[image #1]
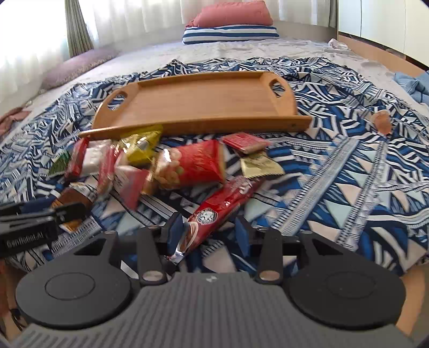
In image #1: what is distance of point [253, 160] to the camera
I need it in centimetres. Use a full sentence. The distance from the camera to point [253, 160] comes out to 21 cm.
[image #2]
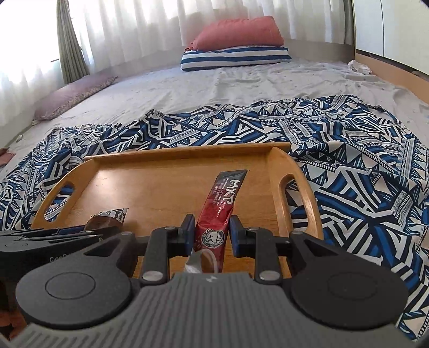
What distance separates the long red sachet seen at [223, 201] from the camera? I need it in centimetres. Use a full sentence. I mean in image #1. By my estimate, the long red sachet seen at [223, 201] is 17 cm from the camera.
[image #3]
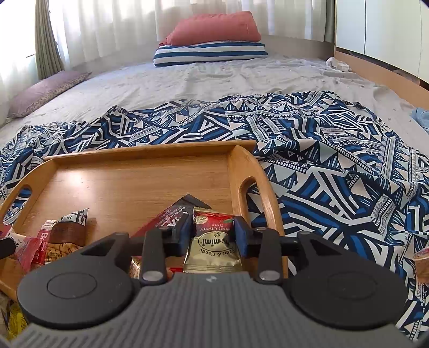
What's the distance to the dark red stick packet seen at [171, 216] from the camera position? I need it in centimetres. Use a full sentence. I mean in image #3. In camera coordinates, the dark red stick packet seen at [171, 216] has a depth of 18 cm.
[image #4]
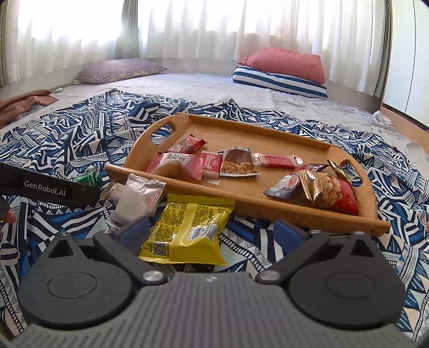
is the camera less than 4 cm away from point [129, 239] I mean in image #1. No.
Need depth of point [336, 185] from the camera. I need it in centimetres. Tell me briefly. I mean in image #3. The distance from the camera to point [336, 185] is 21 cm.
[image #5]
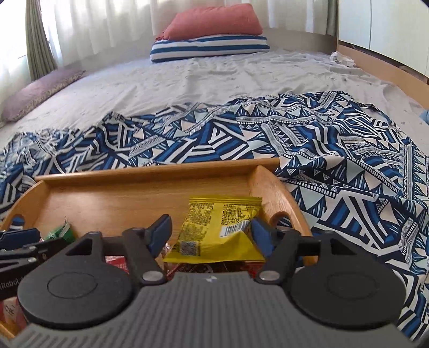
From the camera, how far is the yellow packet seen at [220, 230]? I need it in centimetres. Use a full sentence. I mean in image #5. The yellow packet seen at [220, 230] appears at a camera distance of 13 cm.
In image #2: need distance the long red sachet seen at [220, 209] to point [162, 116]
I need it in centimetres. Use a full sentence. The long red sachet seen at [220, 209] and point [162, 116] are 38 cm apart.
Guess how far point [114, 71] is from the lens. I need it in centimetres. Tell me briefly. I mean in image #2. The picture puts point [114, 71] at a depth of 140 cm.
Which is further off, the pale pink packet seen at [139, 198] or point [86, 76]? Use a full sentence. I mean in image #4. Between the pale pink packet seen at [139, 198] and point [86, 76], the more distant from the lens is point [86, 76].
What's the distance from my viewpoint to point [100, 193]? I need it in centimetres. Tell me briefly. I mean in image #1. Looking through the camera, point [100, 193] is about 20 cm away.
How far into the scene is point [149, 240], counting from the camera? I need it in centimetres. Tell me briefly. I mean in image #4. The distance from the camera to point [149, 240] is 16 cm.
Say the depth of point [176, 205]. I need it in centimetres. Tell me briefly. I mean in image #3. The distance between the lens and point [176, 205] is 20 cm.
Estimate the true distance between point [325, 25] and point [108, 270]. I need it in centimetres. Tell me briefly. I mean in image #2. The 3D distance between point [325, 25] and point [108, 270] comes to 172 cm.
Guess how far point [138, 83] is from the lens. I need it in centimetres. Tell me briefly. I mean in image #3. Along the camera's viewing axis, point [138, 83] is 72 cm out.
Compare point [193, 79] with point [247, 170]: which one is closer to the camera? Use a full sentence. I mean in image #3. Between point [193, 79] and point [247, 170], the one that comes first in depth is point [247, 170].
